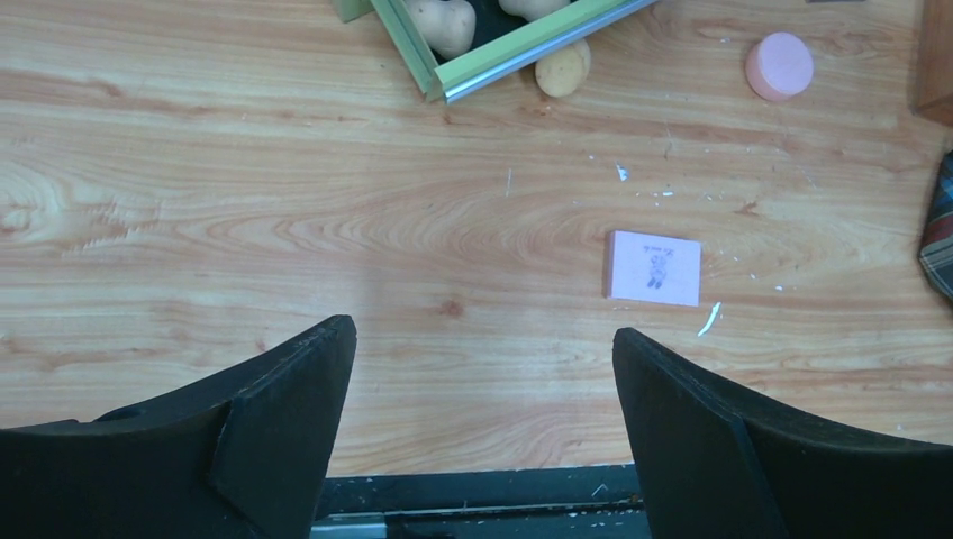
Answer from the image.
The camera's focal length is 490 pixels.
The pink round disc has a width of 0.059m.
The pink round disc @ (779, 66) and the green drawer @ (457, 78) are 0.290m apart.
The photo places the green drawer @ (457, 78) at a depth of 0.295m.
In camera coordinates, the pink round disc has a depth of 0.403m.
